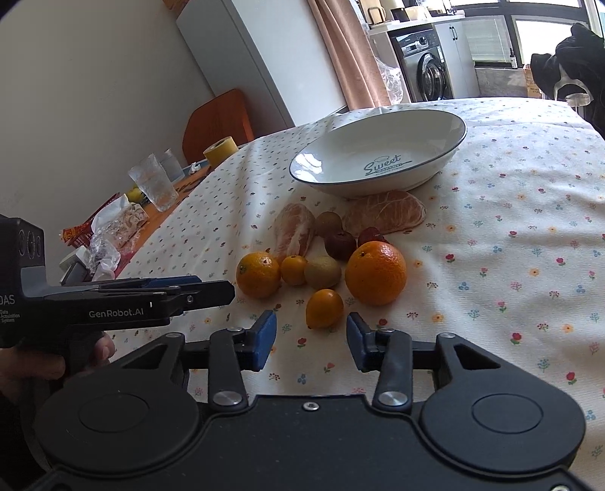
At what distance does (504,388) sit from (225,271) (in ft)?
0.915

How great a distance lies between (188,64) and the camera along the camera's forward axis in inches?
45.19

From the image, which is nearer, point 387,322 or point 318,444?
point 318,444

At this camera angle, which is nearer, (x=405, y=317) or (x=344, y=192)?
(x=405, y=317)

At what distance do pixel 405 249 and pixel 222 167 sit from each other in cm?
47.6

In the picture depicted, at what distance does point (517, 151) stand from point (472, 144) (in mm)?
60

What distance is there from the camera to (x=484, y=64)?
1.852 m

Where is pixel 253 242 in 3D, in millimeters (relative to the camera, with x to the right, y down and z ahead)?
(-62, -8, 302)

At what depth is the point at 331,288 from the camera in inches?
8.47

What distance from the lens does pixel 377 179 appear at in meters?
0.219

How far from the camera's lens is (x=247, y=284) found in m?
0.223

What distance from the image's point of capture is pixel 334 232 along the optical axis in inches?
9.07

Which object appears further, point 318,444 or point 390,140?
point 390,140

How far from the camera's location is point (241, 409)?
5.3 centimetres

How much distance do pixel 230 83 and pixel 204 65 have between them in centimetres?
23.1

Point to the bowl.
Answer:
(378,150)

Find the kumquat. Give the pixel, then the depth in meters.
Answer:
[324,308], 0.184 meters

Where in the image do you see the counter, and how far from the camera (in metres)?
[510,241], 0.172 metres

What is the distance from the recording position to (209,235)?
36.8cm

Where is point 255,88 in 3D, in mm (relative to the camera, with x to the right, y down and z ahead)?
(-233, -677, 1033)
